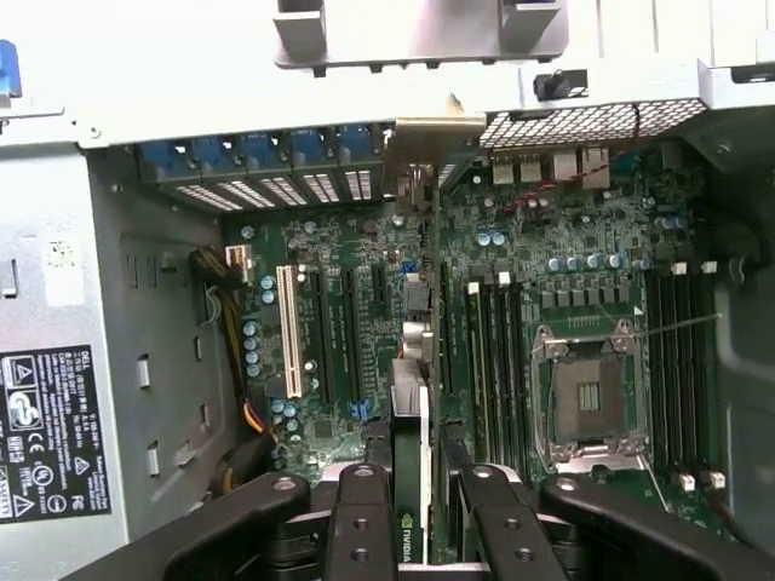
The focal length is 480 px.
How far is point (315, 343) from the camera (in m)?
0.32
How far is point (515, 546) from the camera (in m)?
0.08
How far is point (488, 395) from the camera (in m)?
0.32
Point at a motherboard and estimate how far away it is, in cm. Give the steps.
Pixel: (577, 339)
Edge pixels: (248, 383), (712, 333)
Size in pixels = sqrt((712 - 248)**2 + (383 - 333)**2) = 467 px
Physical size ~ 31.8 cm
Distance from the camera = focal length * physical size / size in pixels = 480 * 31.8 / 467 = 32.7 cm
